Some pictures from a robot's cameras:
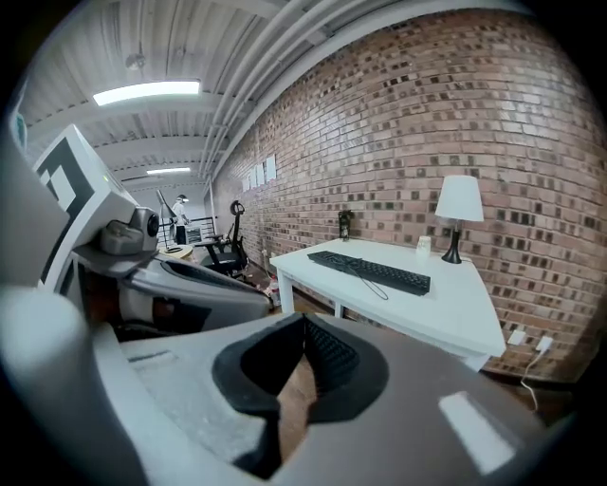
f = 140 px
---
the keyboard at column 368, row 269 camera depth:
0.44 m
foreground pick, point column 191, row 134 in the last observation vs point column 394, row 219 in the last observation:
point column 394, row 219 in the last observation
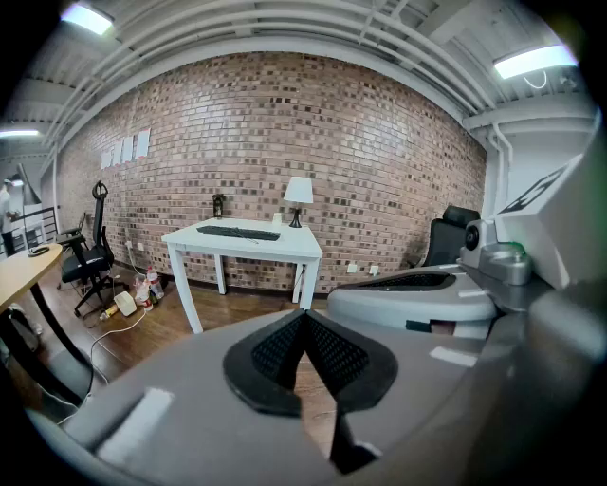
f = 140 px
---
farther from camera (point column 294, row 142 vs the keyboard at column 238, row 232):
point column 294, row 142
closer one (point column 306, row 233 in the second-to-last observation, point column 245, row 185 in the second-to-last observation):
point column 306, row 233 in the second-to-last observation
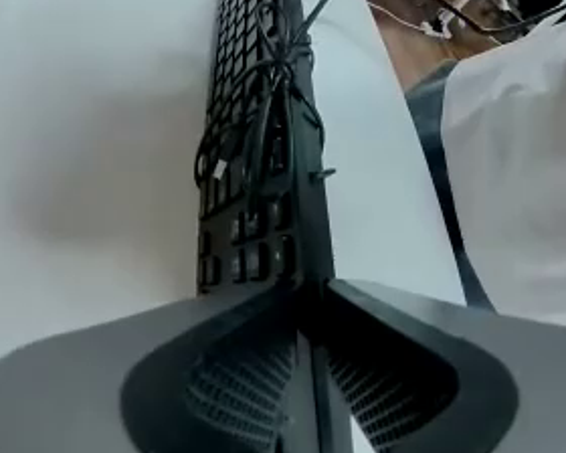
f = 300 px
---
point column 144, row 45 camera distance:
0.25 m
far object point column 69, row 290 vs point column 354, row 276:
point column 354, row 276
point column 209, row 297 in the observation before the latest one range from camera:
1.23 m
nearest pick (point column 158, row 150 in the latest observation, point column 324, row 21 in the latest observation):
point column 158, row 150 in the latest observation
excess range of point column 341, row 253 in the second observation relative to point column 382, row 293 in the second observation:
1.25 m
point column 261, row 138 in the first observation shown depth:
1.67 m
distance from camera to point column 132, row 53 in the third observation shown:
0.24 m
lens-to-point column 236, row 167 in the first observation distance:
2.58 m
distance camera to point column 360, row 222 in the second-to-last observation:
1.24 m
